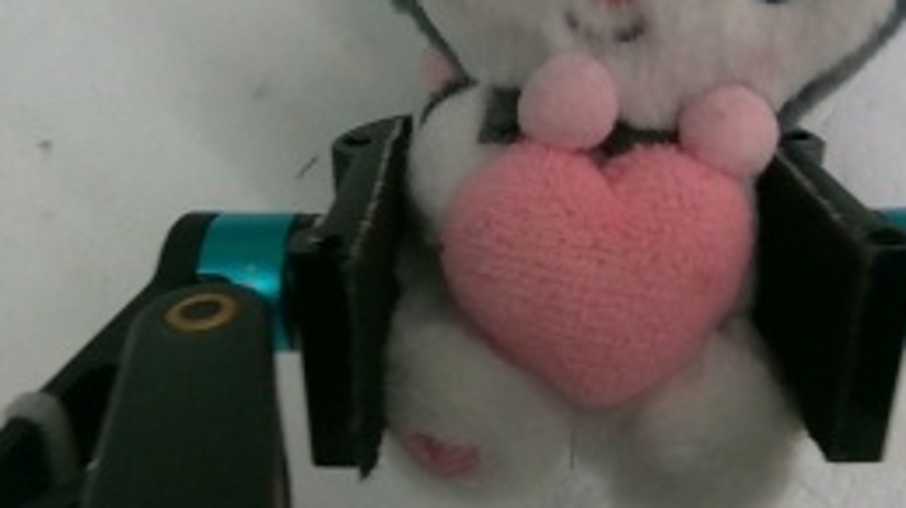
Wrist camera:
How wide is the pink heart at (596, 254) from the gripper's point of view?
Approximately 2.6 centimetres.
